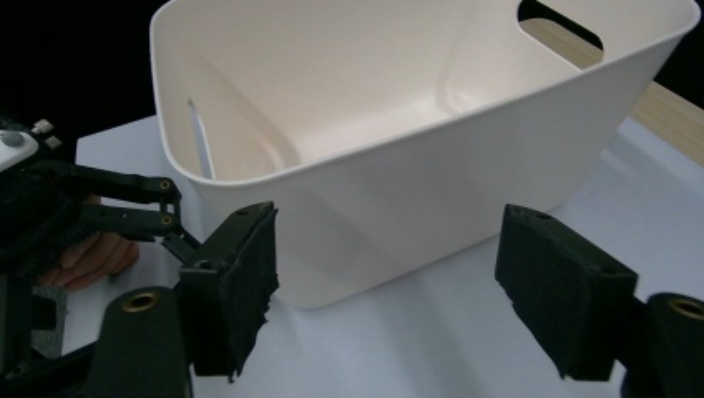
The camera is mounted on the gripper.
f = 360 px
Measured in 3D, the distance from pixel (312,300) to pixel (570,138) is 18 centimeters.
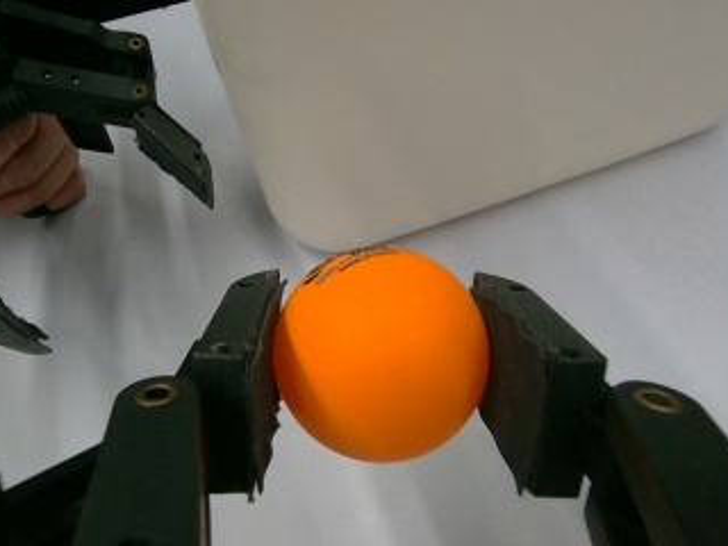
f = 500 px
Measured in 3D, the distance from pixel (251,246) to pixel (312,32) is 13 centimeters.
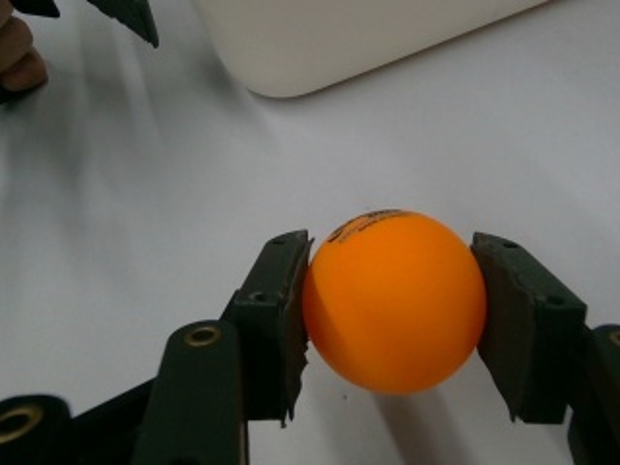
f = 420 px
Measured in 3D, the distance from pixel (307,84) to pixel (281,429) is 15 centimeters.
